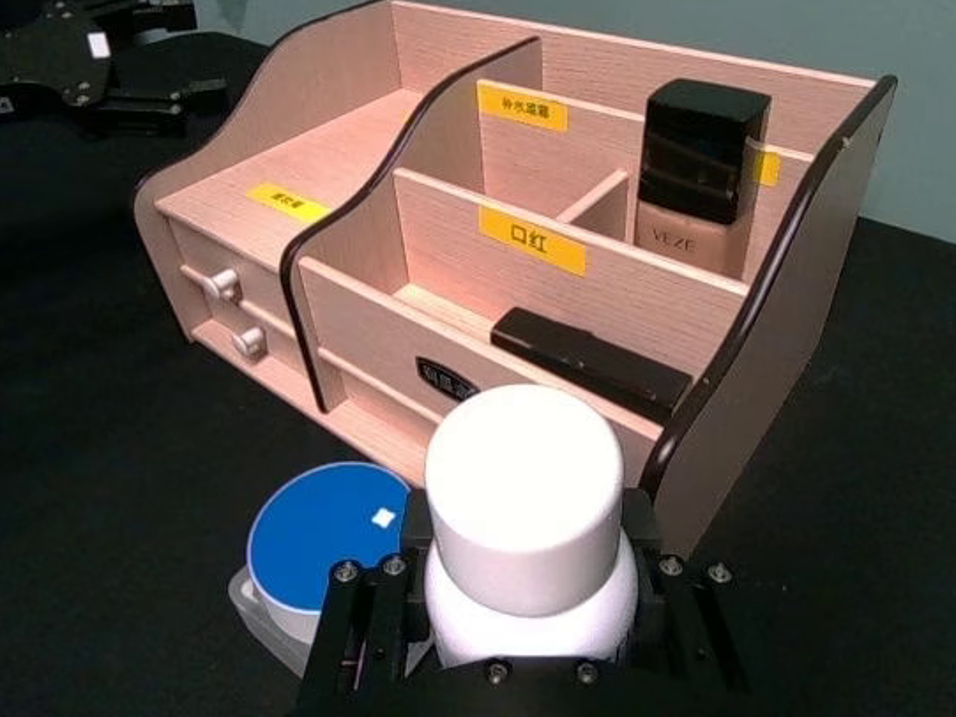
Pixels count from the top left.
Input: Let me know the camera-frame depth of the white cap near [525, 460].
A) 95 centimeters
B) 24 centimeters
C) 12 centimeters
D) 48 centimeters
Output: C
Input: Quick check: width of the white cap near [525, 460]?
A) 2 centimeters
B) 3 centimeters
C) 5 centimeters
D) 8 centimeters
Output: B
